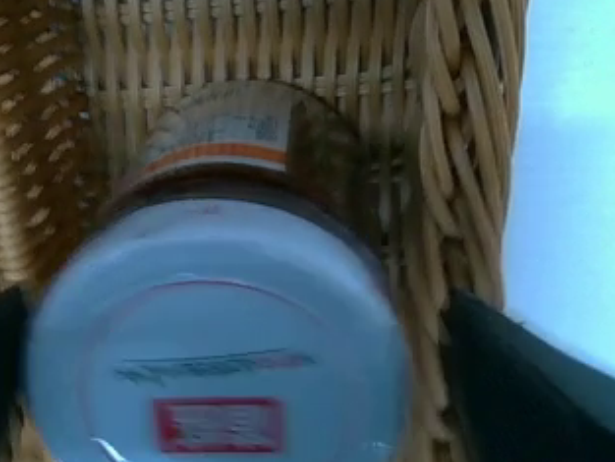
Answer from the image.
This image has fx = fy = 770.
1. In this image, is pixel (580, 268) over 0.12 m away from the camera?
yes
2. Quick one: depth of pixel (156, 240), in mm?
113 mm
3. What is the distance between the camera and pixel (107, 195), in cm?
21.0 cm
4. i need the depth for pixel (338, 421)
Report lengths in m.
0.123 m
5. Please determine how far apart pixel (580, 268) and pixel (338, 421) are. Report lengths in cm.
12.5 cm
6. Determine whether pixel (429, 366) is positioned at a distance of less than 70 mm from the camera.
no
